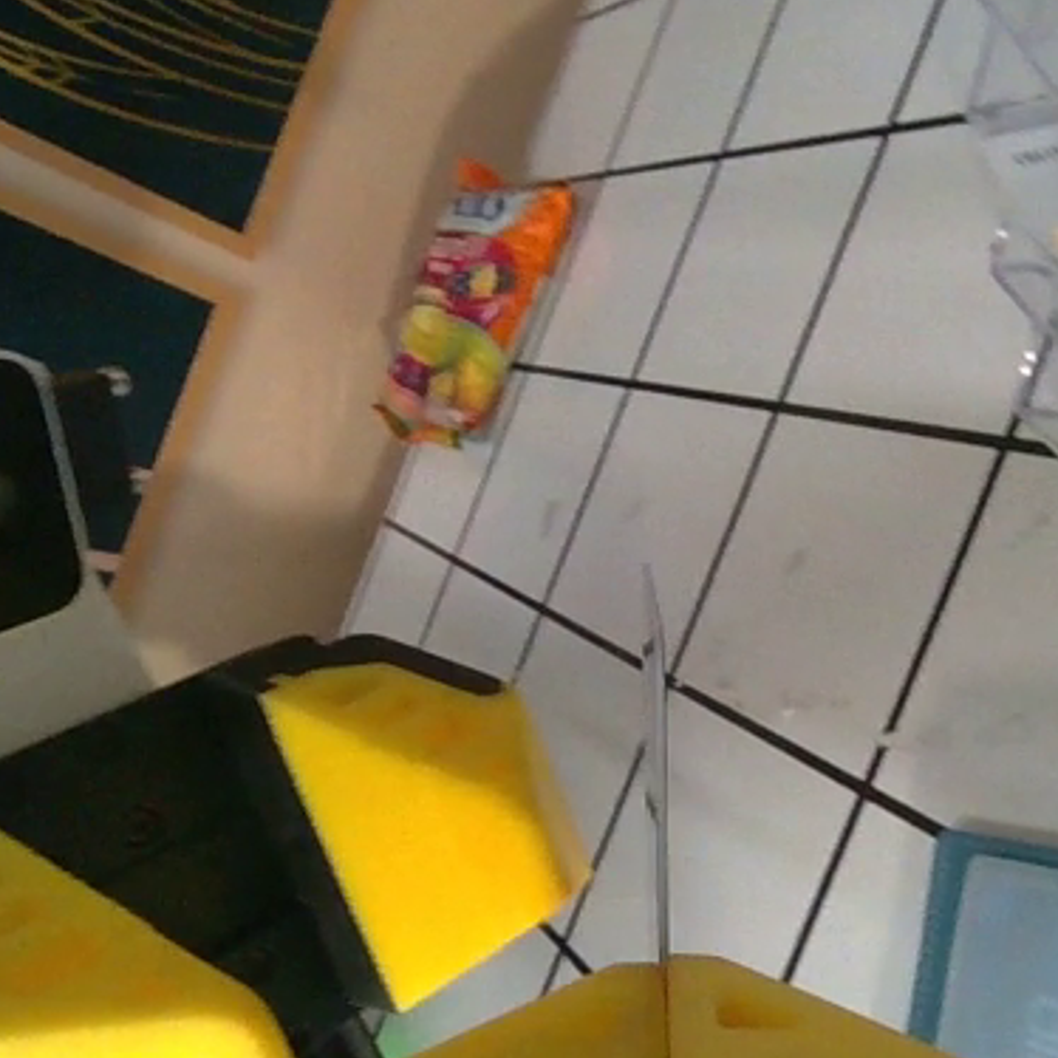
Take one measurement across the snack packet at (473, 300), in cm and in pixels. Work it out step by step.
True size ≈ 13.2 cm
Opposite edges: (416, 441), (519, 190)
Size in pixels = √((519 − 416)² + (441 − 190)²) = 271 px
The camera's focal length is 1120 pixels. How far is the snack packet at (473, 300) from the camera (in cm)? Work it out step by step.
Depth = focal length × true size / size in pixels = 1120 × 13.2 / 271 = 54.6 cm
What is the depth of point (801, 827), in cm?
31.5
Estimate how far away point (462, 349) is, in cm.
54.3
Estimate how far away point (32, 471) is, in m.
0.170
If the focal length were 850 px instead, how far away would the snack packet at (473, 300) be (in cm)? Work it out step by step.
Depth = focal length × true size / size in pixels = 850 × 13.2 / 271 = 41.4 cm
